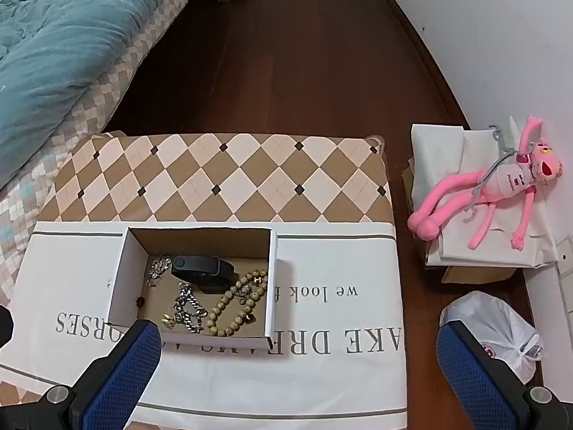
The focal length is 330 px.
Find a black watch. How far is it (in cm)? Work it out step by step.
Location: (198, 269)
Endpoints: (171, 273), (237, 275)
Apparent size = sqrt((237 - 171)^2 + (275 - 273)^2) = 66 px
Physical size ≈ 7.7 cm
Distance from the camera = focal length * physical size / apparent size = 330 * 7.7 / 66 = 38.5 cm
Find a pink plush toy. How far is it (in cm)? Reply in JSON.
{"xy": [501, 185], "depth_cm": 71.9}
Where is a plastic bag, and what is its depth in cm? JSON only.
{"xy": [495, 325], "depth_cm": 66.2}
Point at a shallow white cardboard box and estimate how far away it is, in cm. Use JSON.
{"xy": [122, 277], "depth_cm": 34.1}
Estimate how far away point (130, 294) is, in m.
0.356
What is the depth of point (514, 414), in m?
0.060
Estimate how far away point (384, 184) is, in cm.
48.3
